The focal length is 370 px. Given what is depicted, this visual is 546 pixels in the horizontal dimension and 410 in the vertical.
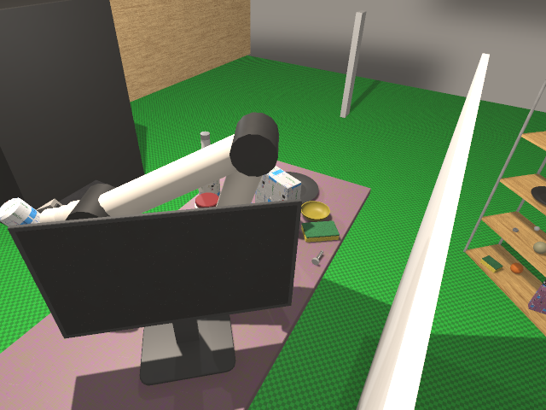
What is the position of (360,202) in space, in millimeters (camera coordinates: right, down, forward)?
(337, -8, 1427)

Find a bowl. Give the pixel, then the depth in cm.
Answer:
(315, 211), 136.7 cm

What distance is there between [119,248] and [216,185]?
61.5 cm

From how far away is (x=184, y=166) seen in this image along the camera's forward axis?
81.6 centimetres

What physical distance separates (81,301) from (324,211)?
856mm

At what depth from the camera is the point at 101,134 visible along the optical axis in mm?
2465

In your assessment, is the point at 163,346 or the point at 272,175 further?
the point at 272,175

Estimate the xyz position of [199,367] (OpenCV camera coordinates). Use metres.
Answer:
(-0.172, 0.379, 0.863)

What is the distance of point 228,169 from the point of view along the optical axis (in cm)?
81.8

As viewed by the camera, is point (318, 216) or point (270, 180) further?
point (318, 216)

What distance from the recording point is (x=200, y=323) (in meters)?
0.959

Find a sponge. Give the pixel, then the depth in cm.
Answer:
(320, 231), 124.3 cm

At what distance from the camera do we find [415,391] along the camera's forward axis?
280 millimetres

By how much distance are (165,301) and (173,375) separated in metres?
0.187

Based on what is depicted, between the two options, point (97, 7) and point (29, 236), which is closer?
point (29, 236)

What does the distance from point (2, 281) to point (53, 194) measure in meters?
0.564

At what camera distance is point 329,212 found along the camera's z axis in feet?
4.343

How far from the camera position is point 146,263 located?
72.2 centimetres

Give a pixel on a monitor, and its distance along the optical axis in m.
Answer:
(166, 278), 0.756 m

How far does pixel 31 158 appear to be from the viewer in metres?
2.091
